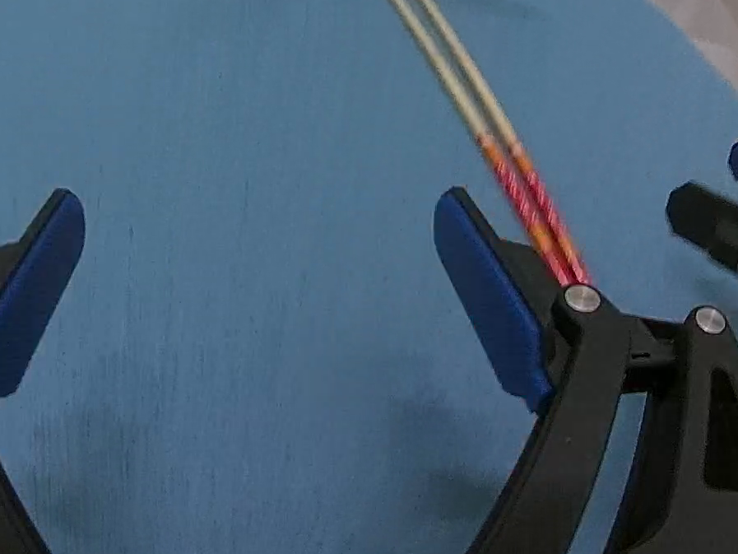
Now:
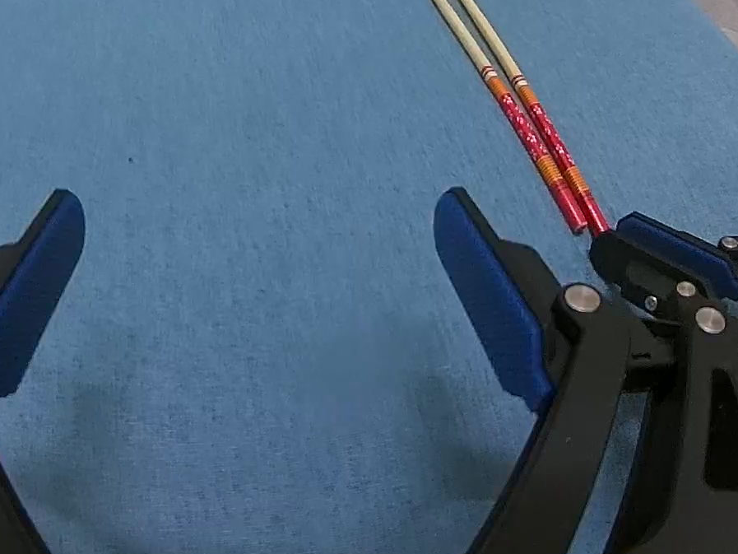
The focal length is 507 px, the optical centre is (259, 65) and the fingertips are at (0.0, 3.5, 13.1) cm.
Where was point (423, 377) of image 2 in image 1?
[419, 396]
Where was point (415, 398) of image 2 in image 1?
[411, 417]
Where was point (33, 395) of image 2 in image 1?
[40, 413]
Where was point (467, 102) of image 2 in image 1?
[463, 163]
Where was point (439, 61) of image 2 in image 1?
[436, 124]
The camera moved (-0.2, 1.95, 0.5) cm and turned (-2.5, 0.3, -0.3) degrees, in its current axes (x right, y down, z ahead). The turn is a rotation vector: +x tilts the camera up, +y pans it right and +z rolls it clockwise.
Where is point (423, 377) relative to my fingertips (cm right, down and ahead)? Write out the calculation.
Same point in image 1: (419, 396)
Lens distortion: too large to triangulate
Estimated depth ≈ 12.8 cm
Right of the camera ≈ 5.0 cm
Down from the camera ≈ 9.6 cm
From the fingertips = (right, down, depth) - fingertips = (5.0, 9.6, 12.8) - (0.0, 3.5, 13.1) = (5.0, 6.1, -0.3) cm
If I closed now, would that point be between the fingertips? no
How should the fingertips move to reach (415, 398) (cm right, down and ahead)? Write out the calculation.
Same point in image 1: (411, 417)
Lens distortion: too large to triangulate
Estimated depth ≈ 12.3 cm
Right of the camera ≈ 4.7 cm
Down from the camera ≈ 10.0 cm
From the fingertips = (right, down, depth) - fingertips = (4.7, 10.0, 12.3) - (0.0, 3.5, 13.1) = (4.7, 6.5, -0.8) cm
If I closed now, would that point be between the fingertips? no
